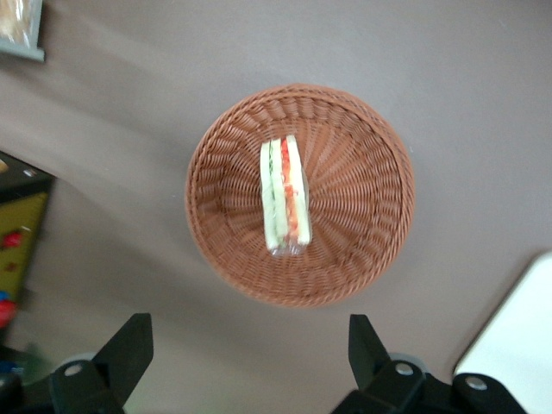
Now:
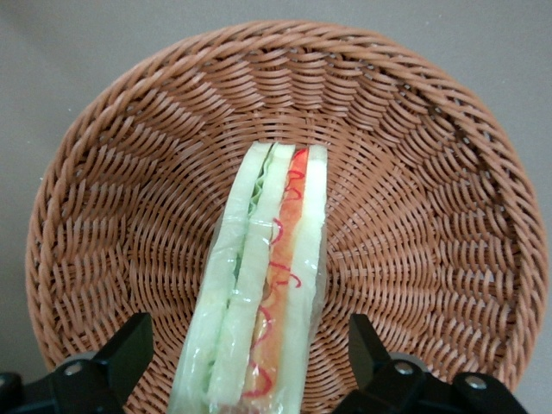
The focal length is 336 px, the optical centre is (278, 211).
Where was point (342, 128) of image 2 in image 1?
[299, 121]
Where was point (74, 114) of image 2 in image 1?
[178, 160]
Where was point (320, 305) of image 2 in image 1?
[308, 199]
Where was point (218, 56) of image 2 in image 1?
[235, 117]
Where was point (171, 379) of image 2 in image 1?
[265, 264]
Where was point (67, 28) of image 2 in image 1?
[162, 123]
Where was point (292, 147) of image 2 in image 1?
[279, 139]
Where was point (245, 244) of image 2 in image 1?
[273, 186]
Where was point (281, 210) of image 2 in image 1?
[282, 168]
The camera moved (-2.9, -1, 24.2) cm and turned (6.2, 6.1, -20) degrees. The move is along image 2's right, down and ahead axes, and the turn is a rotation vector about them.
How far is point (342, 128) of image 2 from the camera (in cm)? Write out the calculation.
Same point in image 1: (299, 121)
Lens distortion: small
Without the rotation = (299, 121) rotated by (-6.2, -6.1, 20) degrees = (286, 165)
Parallax in x = 286 − 342 = -56 px
Pixels from centre = 286 − 278 = 8 px
Depth = (focal length × move right − pixels from centre × move ahead) ÷ parallax = (336 × (-2.9) − 8 × 24.2) ÷ (-56) = (-974.4 − 193.6) ÷ (-56) = -1168 ÷ (-56) = 20.9 cm
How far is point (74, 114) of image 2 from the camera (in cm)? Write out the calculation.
Same point in image 1: (178, 160)
Lens distortion: small
Without the rotation = (178, 160) rotated by (-6.2, -6.1, 20) degrees = (158, 157)
Parallax in x = 158 − 74 = 84 px
Pixels from centre = 158 − 278 = -120 px
Depth = (focal length × move right − pixels from centre × move ahead) ÷ parallax = (336 × (-2.9) − (-120) × 24.2) ÷ 84 = (-974.4 − (-2904)) ÷ 84 = 1929.6 ÷ 84 = 23.0 cm
